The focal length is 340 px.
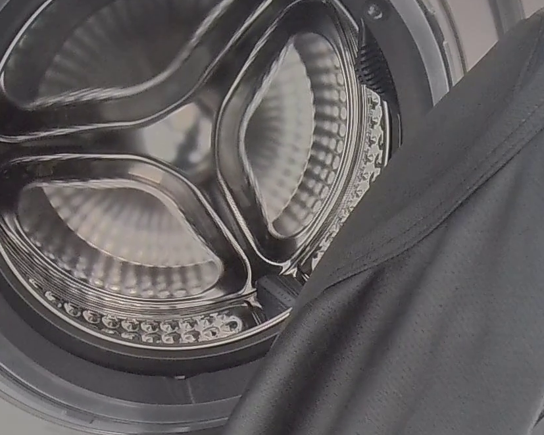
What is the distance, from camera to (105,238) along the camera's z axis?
44.7 cm

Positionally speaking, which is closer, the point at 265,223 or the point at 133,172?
the point at 133,172

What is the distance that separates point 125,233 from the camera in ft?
1.50

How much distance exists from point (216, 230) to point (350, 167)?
22.0cm

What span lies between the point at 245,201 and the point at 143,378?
0.974 ft

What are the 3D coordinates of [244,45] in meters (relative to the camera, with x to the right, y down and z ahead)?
(-0.042, -0.210, 0.432)

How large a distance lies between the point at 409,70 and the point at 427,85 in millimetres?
17

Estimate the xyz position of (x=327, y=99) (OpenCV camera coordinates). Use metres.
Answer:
(0.073, -0.173, 0.507)

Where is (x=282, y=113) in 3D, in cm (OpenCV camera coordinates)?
(1.0, -14.2, 48.9)

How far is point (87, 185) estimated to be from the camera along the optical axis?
436 millimetres

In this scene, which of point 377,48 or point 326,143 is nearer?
point 377,48

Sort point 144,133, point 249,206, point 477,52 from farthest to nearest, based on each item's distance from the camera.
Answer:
point 249,206 → point 144,133 → point 477,52

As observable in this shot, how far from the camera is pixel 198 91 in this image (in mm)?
423

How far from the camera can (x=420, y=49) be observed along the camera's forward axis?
0.614ft

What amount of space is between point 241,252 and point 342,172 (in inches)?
7.70

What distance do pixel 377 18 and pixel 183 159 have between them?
12.07 inches

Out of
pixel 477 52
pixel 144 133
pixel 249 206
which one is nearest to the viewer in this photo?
pixel 477 52

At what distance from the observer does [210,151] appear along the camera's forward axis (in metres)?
0.45

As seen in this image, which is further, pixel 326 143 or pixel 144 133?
pixel 326 143

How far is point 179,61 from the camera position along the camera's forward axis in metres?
0.41

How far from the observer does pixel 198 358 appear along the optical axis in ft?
0.93

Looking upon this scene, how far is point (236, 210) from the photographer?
0.50m

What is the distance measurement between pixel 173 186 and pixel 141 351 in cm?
23.7
